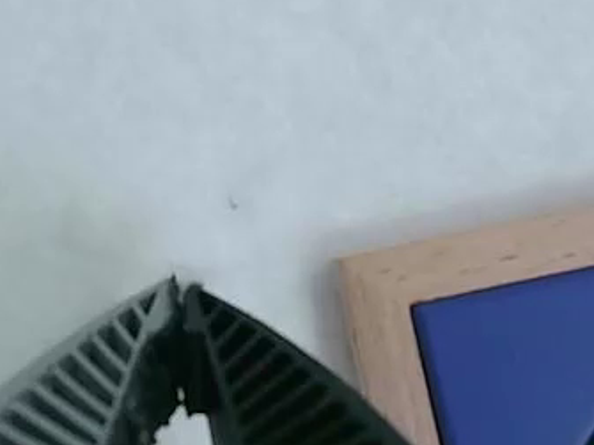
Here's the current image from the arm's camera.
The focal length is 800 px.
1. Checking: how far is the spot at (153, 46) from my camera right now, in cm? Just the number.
14.5
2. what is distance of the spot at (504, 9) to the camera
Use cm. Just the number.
14.6
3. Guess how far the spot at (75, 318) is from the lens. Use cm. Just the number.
14.5
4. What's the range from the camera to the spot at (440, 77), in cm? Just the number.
14.6
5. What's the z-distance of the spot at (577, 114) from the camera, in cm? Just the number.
14.6
